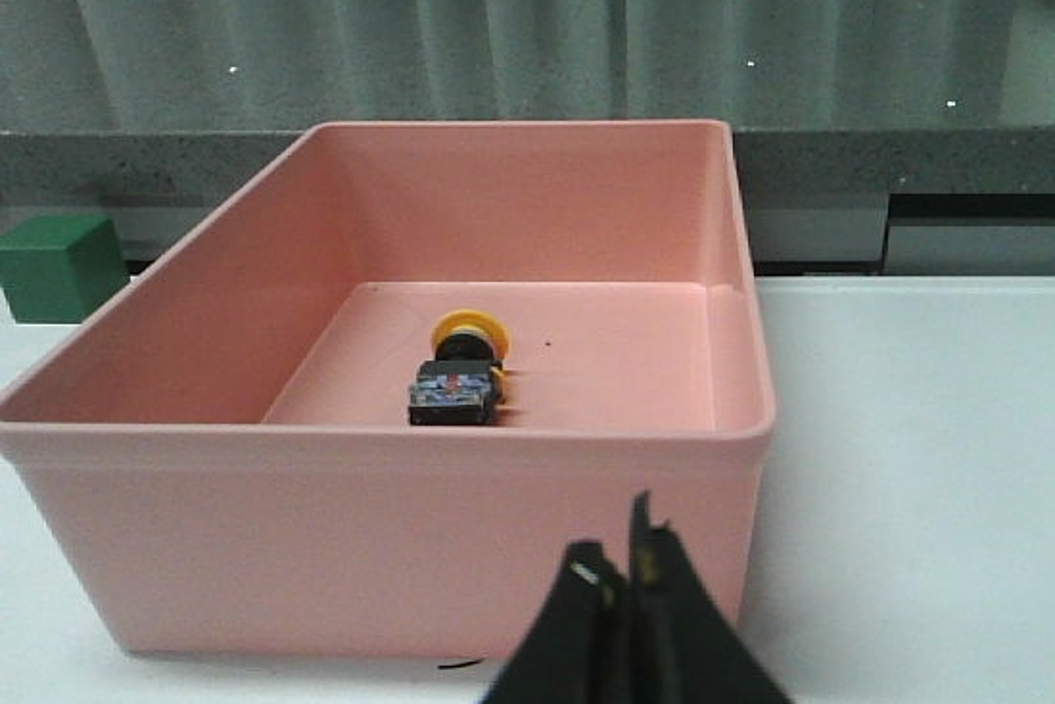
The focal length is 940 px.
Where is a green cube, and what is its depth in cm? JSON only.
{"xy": [62, 259], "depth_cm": 54.2}
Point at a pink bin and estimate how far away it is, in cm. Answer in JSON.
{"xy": [233, 480], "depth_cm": 28.5}
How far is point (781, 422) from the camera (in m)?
0.45
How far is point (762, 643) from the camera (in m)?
0.33
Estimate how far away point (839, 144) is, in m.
0.55
